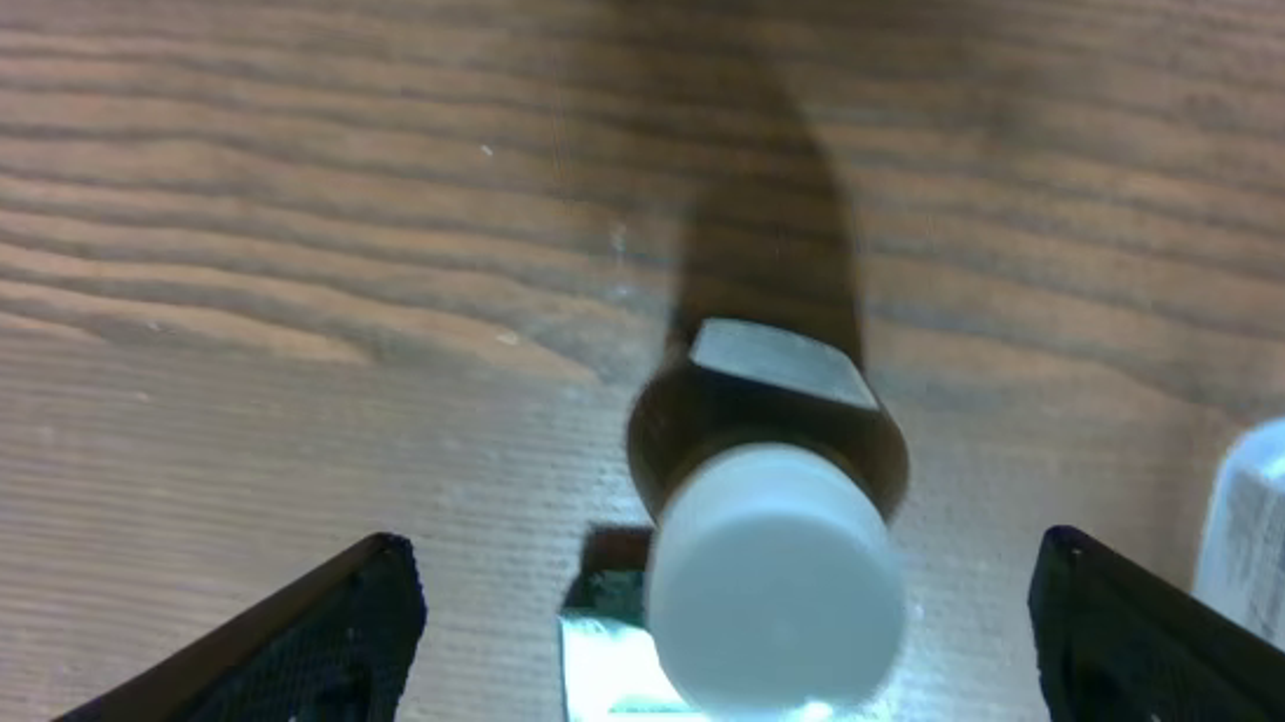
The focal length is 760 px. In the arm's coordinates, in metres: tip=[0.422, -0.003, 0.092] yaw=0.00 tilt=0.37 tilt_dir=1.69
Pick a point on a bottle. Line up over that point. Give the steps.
Bottle: pixel (798, 648)
Going straight down, the gripper lands at: (699, 571)
Gap right in the image: about 0.011 m
Gap up in the image: about -0.003 m
Image right, in the arm's axes = (cos(yaw), sin(yaw)) = (cos(0.00), sin(0.00)) = (1.000, 0.000)
Image up, in the arm's axes = (-sin(yaw), cos(yaw)) = (0.000, 1.000)
Move = gap right * image right + gap up * image up = 0.011 * (1.000, 0.000) + (-0.003) * (0.000, 1.000) = (0.011, -0.003) m
Target = tip + move = (0.422, -0.003) + (0.011, -0.003) = (0.433, -0.006) m
Distance to move = sqrt(0.011^2 + (-0.003)^2) = 0.011 m
Already lined up (within 0.02 m)? 0.011 < 0.02, so yes
